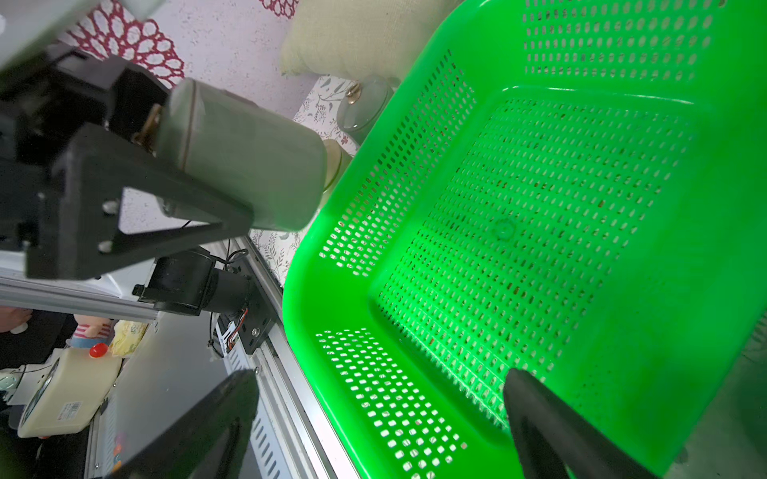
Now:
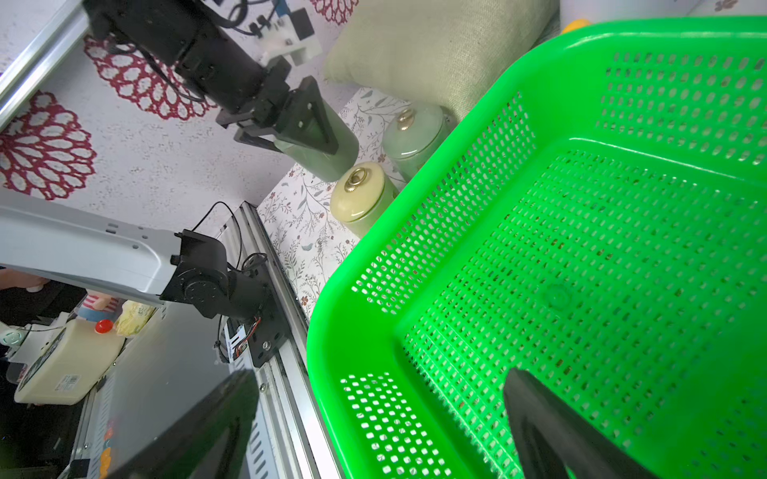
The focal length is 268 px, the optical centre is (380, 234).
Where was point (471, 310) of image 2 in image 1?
[434, 258]
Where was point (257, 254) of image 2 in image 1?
[239, 251]
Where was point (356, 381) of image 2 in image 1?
[332, 334]
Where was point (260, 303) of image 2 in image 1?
[245, 294]
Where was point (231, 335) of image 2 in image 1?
[223, 332]
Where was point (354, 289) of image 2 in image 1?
[322, 255]
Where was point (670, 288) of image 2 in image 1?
[594, 202]
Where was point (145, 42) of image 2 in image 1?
moved
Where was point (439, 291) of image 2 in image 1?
[405, 248]
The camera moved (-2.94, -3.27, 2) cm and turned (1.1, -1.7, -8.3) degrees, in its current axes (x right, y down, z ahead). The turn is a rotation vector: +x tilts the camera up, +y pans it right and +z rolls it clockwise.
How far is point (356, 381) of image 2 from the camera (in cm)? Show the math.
In image 1: (332, 334)
Lens distortion: small, but non-square pixels can throw off triangulation
Depth by eye: about 23.2 cm
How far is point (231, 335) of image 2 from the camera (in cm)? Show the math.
In image 1: (223, 332)
Lens distortion: small
Without the rotation = (223, 332) rotated by (-1.1, 1.7, 8.3) degrees = (220, 313)
Shift in y = 313 - 335 = -22 px
Pixels from centre = 313 - 234 = 79 px
Depth = (focal length * move down - pixels from centre * move ahead) / shift = (268 * (-3.27) - 79 * 2) / (-22) = (-876.36 - 158) / (-22) = -1034.36 / (-22) = 47.0 cm
